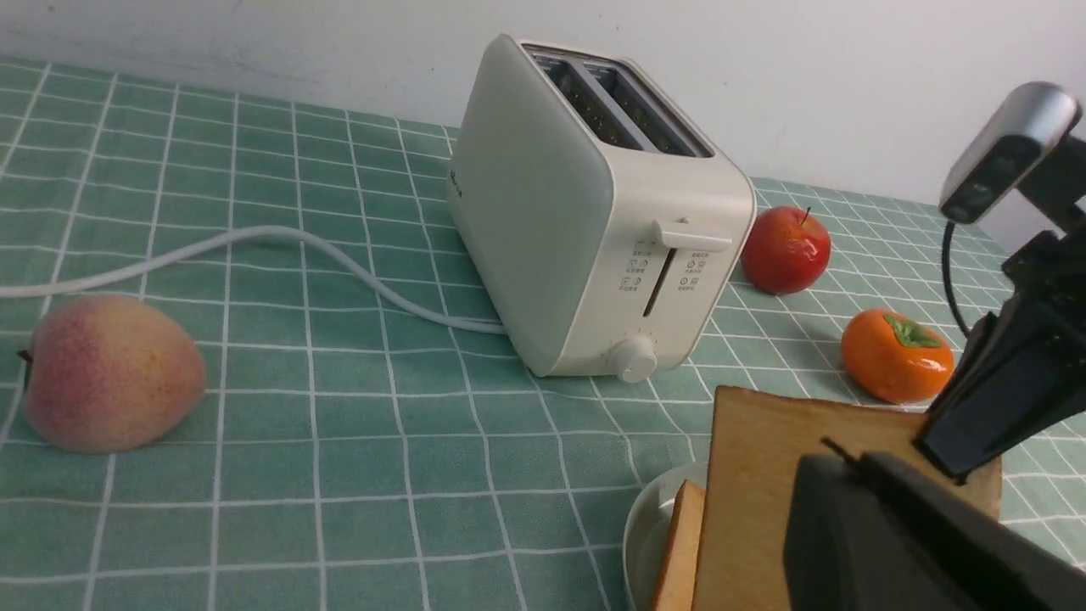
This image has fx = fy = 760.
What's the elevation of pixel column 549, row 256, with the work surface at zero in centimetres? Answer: 9.4
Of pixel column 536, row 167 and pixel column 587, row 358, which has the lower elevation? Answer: pixel column 587, row 358
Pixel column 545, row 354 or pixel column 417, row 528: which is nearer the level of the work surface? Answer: pixel column 417, row 528
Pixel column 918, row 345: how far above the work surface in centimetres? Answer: 6.3
